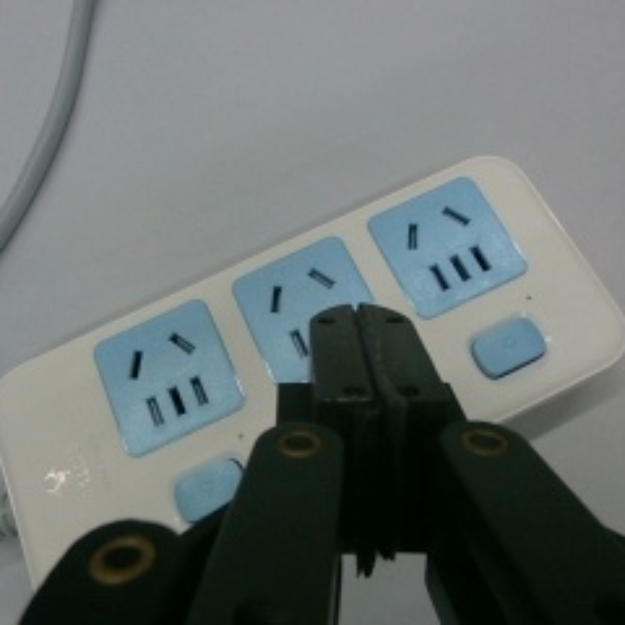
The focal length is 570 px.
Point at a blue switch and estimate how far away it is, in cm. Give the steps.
Position in the image: (511, 345)
Opposite edges: (477, 362), (537, 331)
Size in pixels = sqrt((537 - 477)^2 + (362 - 331)^2) = 68 px
Actual size ≈ 1.8 cm
Depth = focal length * actual size / size in pixels = 570 * 1.8 / 68 = 15.1 cm
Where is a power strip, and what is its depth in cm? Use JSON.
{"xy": [131, 415], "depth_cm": 15.0}
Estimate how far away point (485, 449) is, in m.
0.071
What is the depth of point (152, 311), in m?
0.159
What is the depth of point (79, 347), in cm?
15.8
